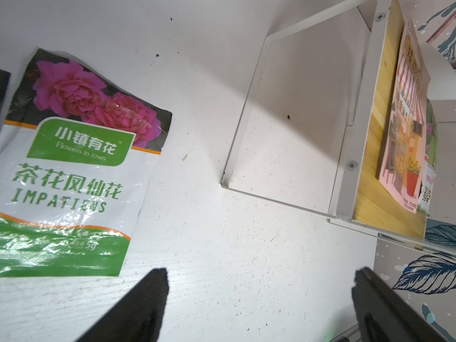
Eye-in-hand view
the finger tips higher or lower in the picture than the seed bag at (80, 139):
Lower
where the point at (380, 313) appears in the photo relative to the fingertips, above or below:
Below
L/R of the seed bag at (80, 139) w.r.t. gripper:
Left
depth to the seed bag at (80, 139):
0.170m
